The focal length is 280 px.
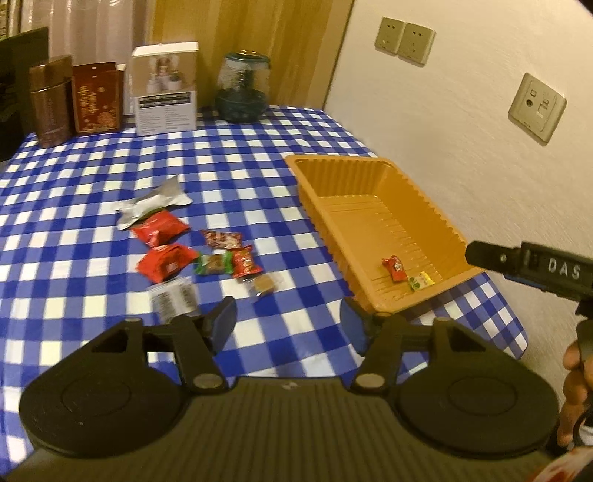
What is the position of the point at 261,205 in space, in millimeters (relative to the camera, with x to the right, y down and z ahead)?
(-40, -43, 410)

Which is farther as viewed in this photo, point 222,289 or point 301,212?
point 301,212

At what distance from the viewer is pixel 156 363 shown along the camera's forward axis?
218mm

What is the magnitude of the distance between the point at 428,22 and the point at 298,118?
0.423 metres

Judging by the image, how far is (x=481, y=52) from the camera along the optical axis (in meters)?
0.312

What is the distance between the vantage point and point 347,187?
0.461 metres

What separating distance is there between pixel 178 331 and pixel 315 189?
378 mm

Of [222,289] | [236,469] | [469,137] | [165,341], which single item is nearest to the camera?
[236,469]

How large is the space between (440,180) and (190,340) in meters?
0.529

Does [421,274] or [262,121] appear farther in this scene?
[262,121]

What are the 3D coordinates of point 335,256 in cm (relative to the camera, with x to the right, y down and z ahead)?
(5.9, 2.7, 34.4)

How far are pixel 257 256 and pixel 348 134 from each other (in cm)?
49.1

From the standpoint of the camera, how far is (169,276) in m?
0.291

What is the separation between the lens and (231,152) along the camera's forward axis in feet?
1.654

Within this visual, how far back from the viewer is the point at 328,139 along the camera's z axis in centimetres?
63.4

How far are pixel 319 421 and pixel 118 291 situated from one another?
11.43 inches

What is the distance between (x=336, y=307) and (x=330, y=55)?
69.2 centimetres

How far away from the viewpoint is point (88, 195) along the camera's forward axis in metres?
0.350

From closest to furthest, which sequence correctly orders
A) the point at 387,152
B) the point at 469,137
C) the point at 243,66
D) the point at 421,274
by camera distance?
1. the point at 421,274
2. the point at 469,137
3. the point at 243,66
4. the point at 387,152

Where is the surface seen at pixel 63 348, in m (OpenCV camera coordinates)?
(-0.229, 0.115, 0.192)

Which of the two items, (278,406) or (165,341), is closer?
(278,406)

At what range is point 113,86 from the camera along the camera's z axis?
1.390ft

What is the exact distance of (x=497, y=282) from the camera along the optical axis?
37.6 cm
